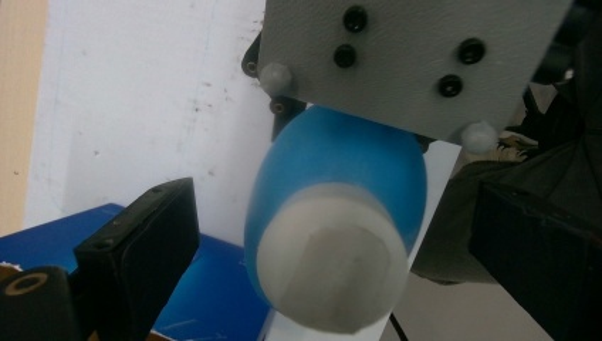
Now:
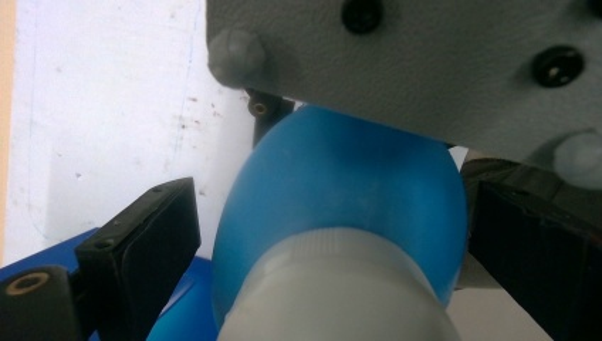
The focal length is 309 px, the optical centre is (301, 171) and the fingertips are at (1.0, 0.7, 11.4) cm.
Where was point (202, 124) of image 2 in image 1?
[214, 108]
